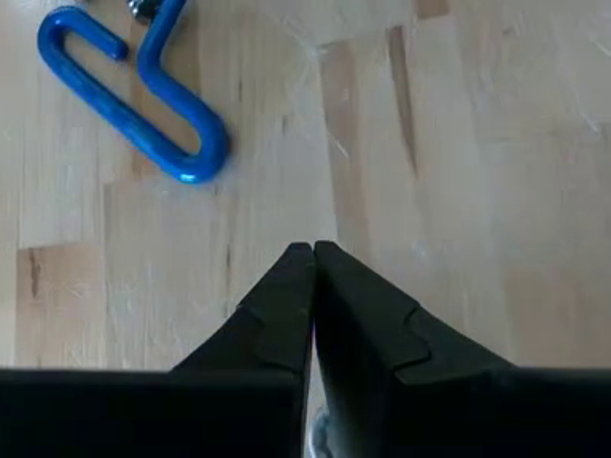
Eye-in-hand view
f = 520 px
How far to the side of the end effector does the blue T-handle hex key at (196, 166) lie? It comes to 3.5 centimetres left.
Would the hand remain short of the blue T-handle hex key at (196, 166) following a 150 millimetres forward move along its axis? No.
